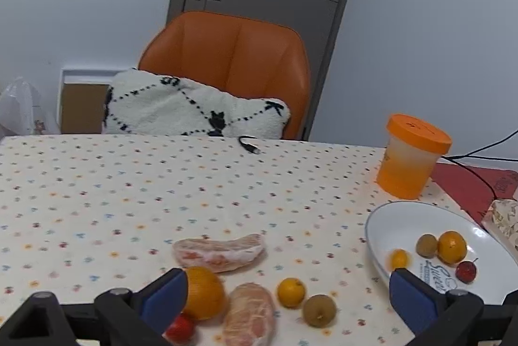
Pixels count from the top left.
Q: Does the small yellow fruit seen at (289, 290) stretch wider than 4.5 centimeters?
[1] Yes
[2] No
A: 2
Q: From this vantage point, how far off is the white plate seen at (397, 224)?
[1] 40 centimeters
[2] 82 centimeters
A: 1
Q: Estimate the distance from the camera to the small yellow fruit seen at (289, 290).
[1] 28 centimeters
[2] 16 centimeters
A: 1
